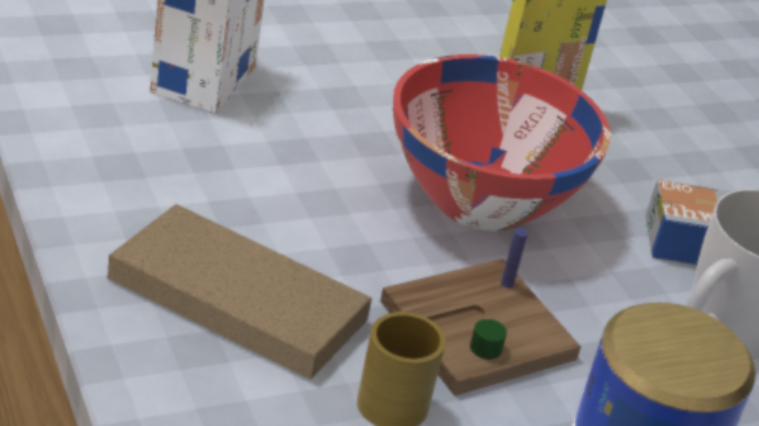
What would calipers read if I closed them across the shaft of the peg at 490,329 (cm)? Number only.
2
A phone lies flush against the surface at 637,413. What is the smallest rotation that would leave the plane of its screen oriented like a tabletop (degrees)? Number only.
90
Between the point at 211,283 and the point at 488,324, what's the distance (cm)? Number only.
15
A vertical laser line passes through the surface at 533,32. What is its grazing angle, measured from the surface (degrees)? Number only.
0
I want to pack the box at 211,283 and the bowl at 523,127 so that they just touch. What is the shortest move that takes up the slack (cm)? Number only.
9
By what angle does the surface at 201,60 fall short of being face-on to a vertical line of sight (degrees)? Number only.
90
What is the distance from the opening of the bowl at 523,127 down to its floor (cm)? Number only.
6
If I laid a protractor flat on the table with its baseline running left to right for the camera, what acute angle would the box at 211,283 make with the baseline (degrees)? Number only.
29
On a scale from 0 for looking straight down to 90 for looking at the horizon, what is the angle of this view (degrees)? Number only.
54
